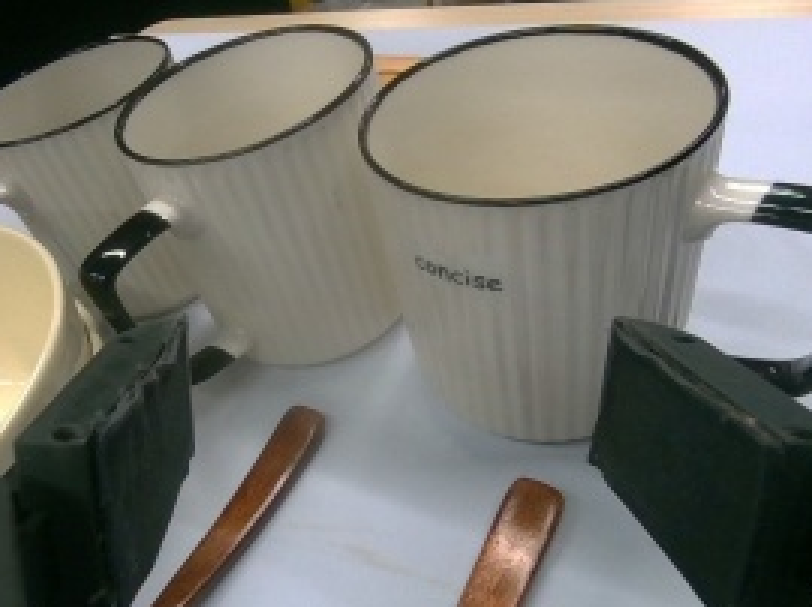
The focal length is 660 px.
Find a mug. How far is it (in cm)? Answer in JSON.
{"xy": [215, 160], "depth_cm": 18.2}
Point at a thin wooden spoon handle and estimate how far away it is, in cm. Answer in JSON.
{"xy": [530, 515], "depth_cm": 18.2}
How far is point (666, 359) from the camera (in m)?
0.084
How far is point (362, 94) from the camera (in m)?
0.194
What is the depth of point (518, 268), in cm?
14.9
